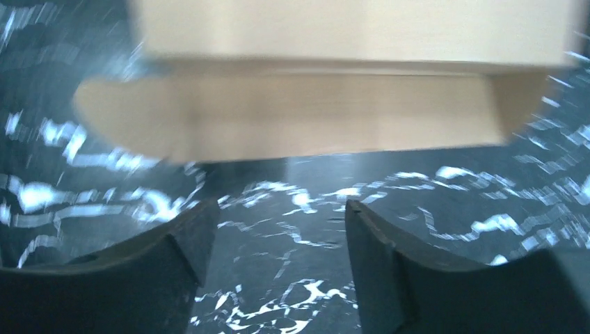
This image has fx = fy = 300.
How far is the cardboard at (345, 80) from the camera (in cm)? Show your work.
True span: about 29.4 cm
Endpoints: (88, 80), (547, 80)
Span in pixels = 547 - 88 = 459 px
Depth = focal length * true span / span in pixels = 300 * 29.4 / 459 = 19.2 cm
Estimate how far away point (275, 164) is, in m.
0.224
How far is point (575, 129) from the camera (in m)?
0.302
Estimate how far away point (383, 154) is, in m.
0.247
